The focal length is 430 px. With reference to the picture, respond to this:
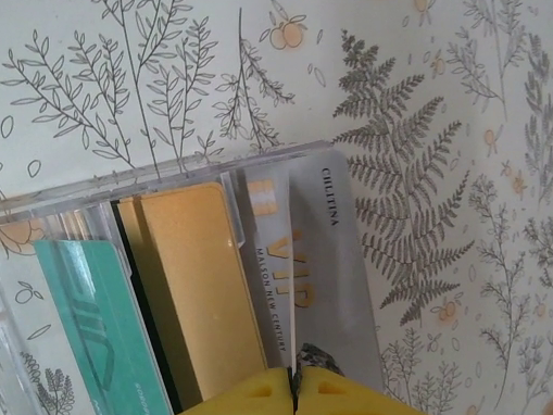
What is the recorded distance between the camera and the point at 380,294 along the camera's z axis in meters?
0.225

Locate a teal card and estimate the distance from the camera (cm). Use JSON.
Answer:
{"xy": [101, 316], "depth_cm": 12.8}

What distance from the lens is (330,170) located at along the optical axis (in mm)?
127

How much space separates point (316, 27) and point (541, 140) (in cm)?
18.1

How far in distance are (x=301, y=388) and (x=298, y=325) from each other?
64 mm

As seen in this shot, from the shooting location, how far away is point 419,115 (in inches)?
8.96

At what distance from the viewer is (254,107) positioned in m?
0.186

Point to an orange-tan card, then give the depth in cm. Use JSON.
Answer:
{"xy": [198, 285], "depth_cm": 13.0}

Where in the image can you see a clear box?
(101, 184)

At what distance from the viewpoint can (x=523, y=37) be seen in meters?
0.260

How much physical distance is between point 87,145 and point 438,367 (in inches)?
8.91

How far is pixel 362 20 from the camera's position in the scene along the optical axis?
0.679ft

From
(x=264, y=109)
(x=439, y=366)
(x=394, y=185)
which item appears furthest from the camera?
(x=439, y=366)

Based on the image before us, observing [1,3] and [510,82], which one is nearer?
[1,3]

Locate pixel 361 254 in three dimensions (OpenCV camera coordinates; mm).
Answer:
(26, 15, 131)

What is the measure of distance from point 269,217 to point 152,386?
0.201 feet

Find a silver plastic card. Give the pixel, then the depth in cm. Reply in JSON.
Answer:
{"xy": [317, 261], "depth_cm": 13.5}

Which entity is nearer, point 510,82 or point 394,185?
point 394,185

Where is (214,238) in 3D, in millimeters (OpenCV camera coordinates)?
(-18, 9, 125)

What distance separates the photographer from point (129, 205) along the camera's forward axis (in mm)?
122

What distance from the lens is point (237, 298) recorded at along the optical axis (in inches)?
5.03
